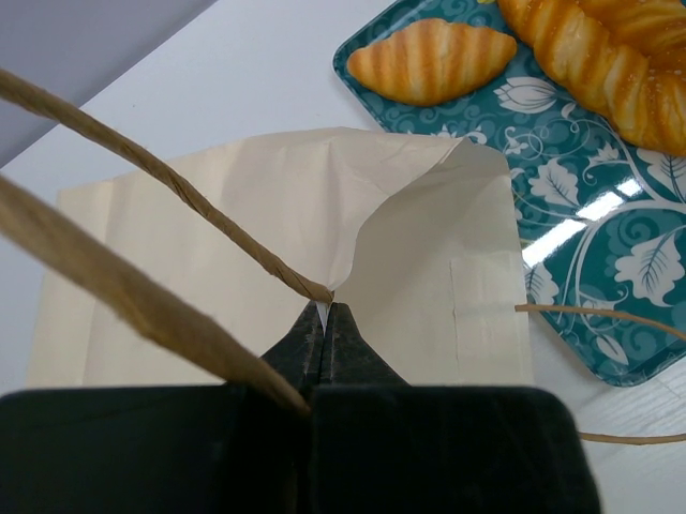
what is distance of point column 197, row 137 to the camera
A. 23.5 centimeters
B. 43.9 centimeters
B. 43.9 centimeters
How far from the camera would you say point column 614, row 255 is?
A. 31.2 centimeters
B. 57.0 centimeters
A. 31.2 centimeters
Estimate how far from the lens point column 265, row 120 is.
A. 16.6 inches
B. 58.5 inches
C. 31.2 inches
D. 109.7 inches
A. 16.6 inches
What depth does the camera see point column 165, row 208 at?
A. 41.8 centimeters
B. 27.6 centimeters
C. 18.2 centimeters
A. 41.8 centimeters
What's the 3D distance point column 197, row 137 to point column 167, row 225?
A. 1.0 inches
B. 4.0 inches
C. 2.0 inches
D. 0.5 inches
B. 4.0 inches
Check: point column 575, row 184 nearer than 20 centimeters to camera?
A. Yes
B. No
B. No
